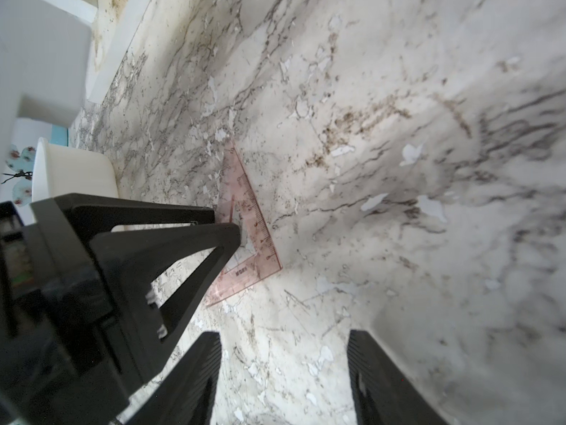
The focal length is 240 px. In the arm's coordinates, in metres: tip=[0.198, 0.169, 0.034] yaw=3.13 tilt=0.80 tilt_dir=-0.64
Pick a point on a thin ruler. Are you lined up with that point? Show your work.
Thin ruler: at (252, 264)
Going straight down, the gripper lands at: (321, 318)
Error right in the picture ≈ -0.047 m
Error up in the picture ≈ 0.017 m
Picture right, in the arm's axes = (cos(yaw), sin(yaw)) = (cos(3.13), sin(3.13)) = (-1.000, 0.012)
Picture up, in the arm's axes = (-sin(yaw), cos(yaw)) = (-0.012, -1.000)
Move = error right × picture right + error up × picture up = -0.047 × (-1.000, 0.012) + 0.017 × (-0.012, -1.000) = (0.047, -0.018) m
New position = tip + move = (0.198, 0.169) + (0.047, -0.018) = (0.245, 0.151) m
Length of the move = √(0.047² + (-0.018)²) = 0.050 m
Lined up (within 0.02 m)? 0.050 ≥ 0.02, so no
